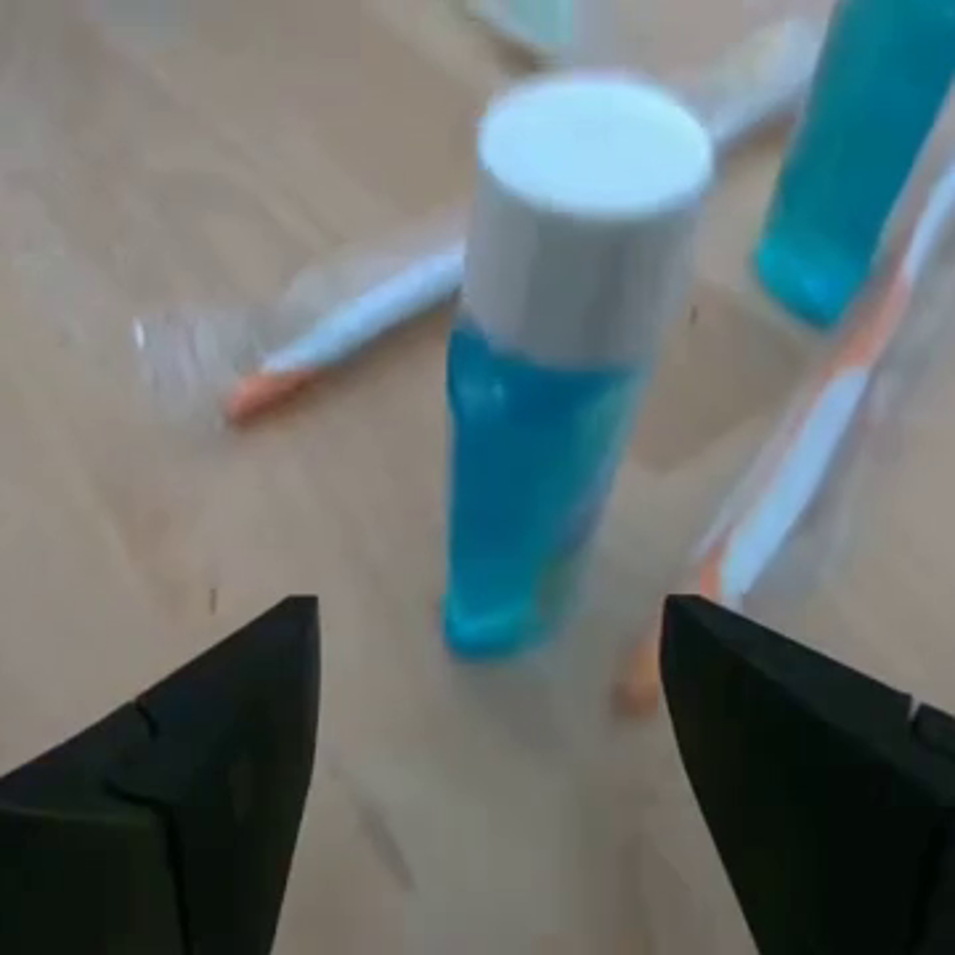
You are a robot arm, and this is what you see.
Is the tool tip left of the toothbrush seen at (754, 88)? yes
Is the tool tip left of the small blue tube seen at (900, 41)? yes
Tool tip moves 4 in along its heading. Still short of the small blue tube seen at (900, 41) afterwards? no
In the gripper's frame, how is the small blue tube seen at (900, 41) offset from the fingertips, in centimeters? Go 7.3 cm to the right, 7.5 cm up and 6.5 cm forward.
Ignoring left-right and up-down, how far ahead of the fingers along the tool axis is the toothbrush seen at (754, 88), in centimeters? I'd say 16.3 cm.
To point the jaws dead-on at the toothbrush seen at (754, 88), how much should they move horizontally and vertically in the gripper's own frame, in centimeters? Aligning the claw with the toothbrush seen at (754, 88) in the gripper's frame takes 8.5 cm to the right and 7.5 cm up.
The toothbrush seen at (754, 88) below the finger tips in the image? No.
